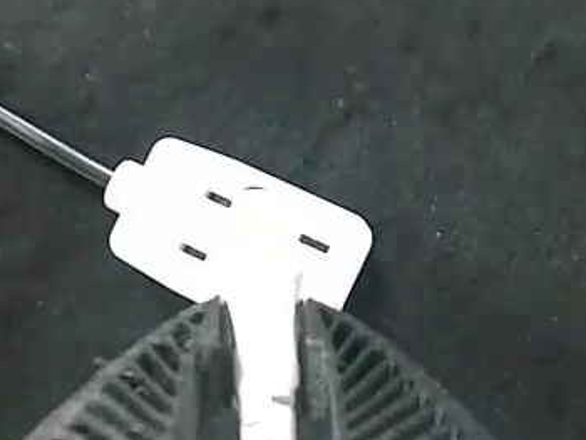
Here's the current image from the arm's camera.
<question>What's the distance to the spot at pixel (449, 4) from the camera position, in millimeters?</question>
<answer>181 millimeters or so.</answer>
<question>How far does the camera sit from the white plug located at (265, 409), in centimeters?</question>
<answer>Estimated at 12.2 centimeters.</answer>
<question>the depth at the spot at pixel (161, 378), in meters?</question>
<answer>Depth: 0.106 meters.</answer>
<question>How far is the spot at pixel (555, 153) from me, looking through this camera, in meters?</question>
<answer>Roughly 0.174 meters from the viewpoint.</answer>
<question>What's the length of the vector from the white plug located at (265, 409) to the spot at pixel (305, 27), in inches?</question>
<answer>Roughly 3.9 inches.</answer>
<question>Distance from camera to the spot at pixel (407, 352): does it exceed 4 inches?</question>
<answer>Yes</answer>
